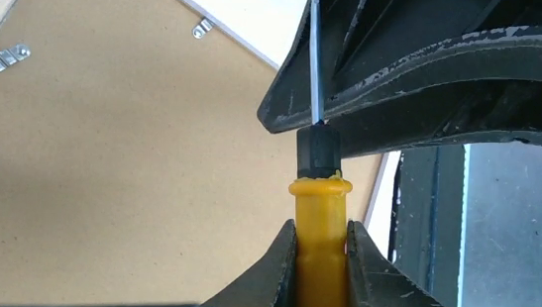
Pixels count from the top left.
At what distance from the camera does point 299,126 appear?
About 147 millimetres
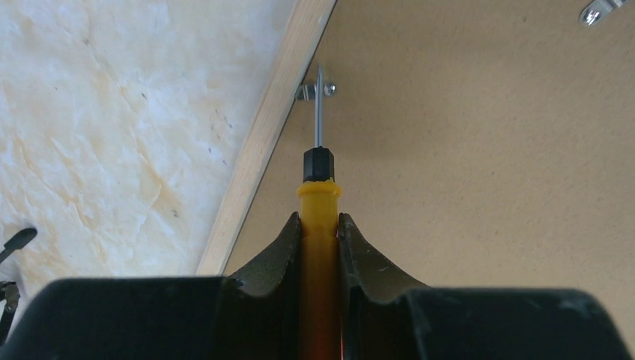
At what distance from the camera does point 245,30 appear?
About 173 millimetres
